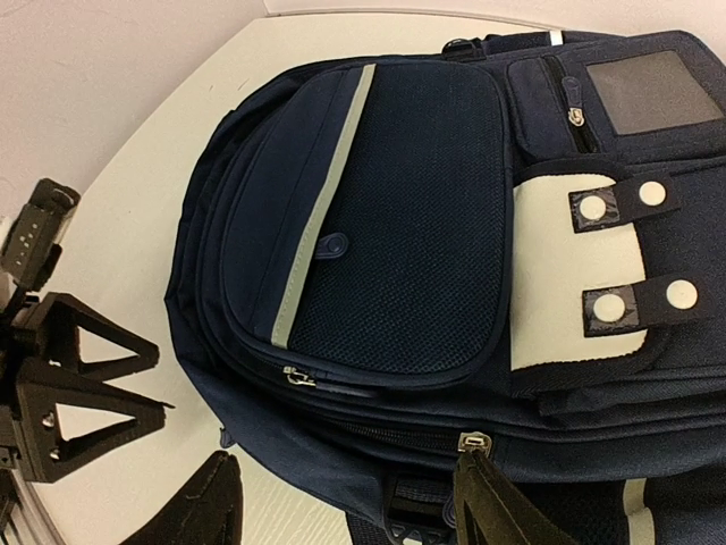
Tell me: the spot at (472,396) or the spot at (214,521), which is nearer the camera? Return JSON. -> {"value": "spot at (214,521)"}
From where the camera stands, is the spot at (466,120) or the spot at (16,266) closer? Return JSON. -> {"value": "spot at (16,266)"}
What depth does the camera see the spot at (322,141) at? Use mm. Return JSON. -> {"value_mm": 242}
Which has the lower depth value, the spot at (349,388) or the spot at (163,286)? Return JSON. -> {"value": "spot at (349,388)"}
How far is the spot at (214,521) to the spot at (322,141)? Use mm. Return JSON. -> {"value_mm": 222}
What is the direct line distance between the spot at (472,396) and the spot at (466,120)? Use mm. Return JSON. -> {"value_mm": 161}
